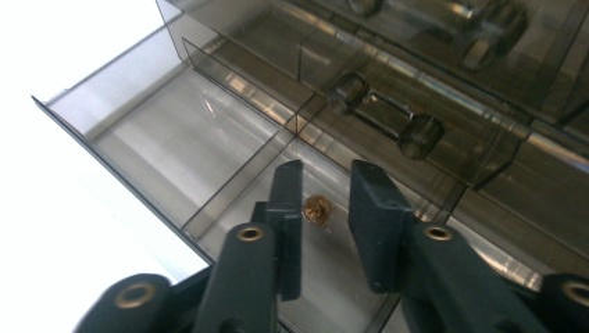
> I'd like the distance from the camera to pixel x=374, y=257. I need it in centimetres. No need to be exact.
Approximately 7 cm.
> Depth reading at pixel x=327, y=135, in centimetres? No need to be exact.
Approximately 14 cm.
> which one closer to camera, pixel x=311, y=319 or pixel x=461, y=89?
Pixel x=461, y=89.
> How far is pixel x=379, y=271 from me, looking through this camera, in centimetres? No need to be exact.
Approximately 7 cm.
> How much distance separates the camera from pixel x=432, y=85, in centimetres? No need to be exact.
Approximately 8 cm.
